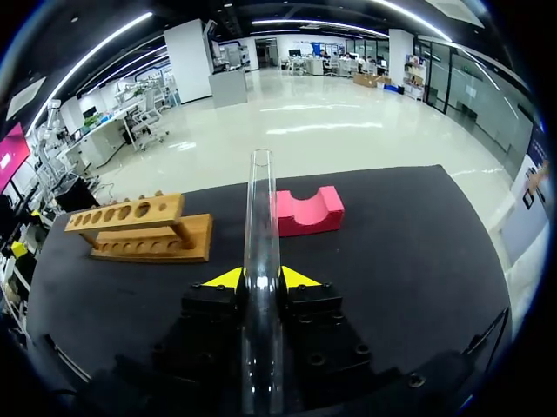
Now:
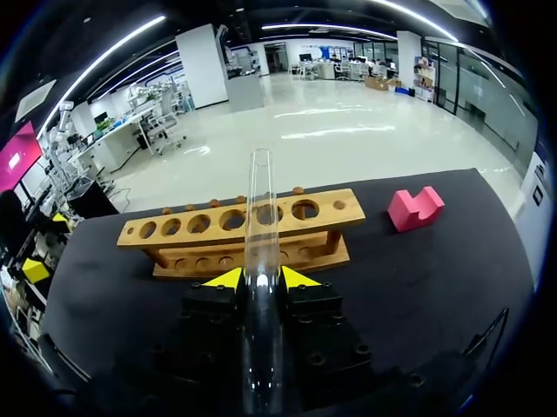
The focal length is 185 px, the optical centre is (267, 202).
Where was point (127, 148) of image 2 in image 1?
[113, 143]
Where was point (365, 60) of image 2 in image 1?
[355, 57]
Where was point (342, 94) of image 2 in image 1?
[330, 90]
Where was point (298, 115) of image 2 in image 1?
[280, 110]
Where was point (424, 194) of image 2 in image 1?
[322, 196]
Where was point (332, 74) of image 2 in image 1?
[321, 70]
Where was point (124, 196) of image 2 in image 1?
[108, 191]
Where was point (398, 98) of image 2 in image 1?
[386, 95]
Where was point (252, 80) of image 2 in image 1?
[237, 75]
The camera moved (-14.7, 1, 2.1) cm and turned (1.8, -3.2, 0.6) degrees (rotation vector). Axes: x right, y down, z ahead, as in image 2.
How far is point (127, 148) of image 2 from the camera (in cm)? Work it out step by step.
Same point in image 1: (113, 143)
Lens distortion: too large to triangulate
Estimated depth: about 281.3 cm
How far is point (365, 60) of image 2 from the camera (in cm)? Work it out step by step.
Same point in image 1: (355, 57)
Lens distortion: too large to triangulate
Estimated depth: about 433.2 cm
